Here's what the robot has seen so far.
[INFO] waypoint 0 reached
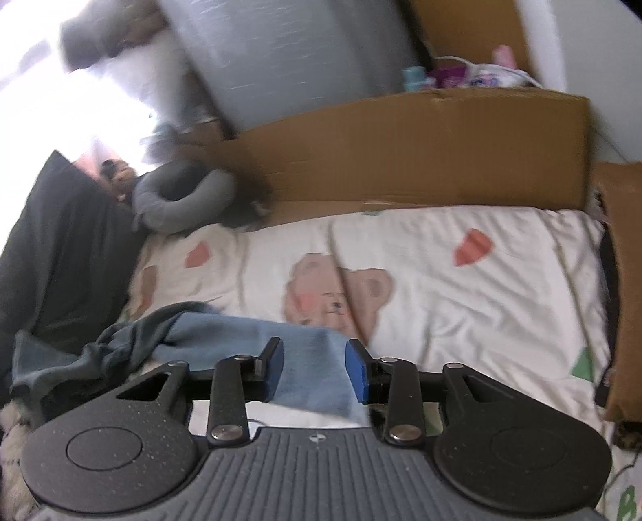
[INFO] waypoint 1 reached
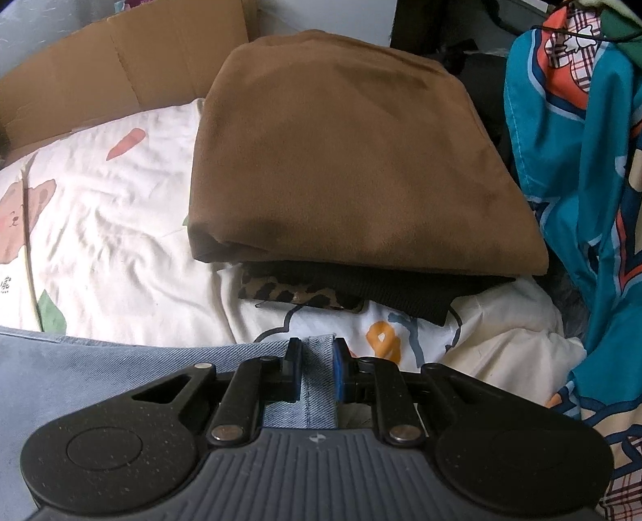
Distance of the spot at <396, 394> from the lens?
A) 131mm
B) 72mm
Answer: B
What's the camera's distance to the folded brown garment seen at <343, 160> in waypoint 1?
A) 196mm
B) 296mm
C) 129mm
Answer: A
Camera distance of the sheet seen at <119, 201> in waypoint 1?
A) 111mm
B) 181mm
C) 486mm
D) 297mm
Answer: D
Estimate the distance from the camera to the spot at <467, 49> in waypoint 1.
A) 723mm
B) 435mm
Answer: B
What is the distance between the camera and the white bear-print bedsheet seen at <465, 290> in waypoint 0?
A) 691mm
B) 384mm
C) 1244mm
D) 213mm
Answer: B
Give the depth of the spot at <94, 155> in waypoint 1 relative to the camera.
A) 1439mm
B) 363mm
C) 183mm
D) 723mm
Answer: B
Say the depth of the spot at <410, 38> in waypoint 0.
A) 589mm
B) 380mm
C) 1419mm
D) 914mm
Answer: A
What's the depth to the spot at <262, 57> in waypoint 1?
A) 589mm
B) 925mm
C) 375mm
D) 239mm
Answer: D
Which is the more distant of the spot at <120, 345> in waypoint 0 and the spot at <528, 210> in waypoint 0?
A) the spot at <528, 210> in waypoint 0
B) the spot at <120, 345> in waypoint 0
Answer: B
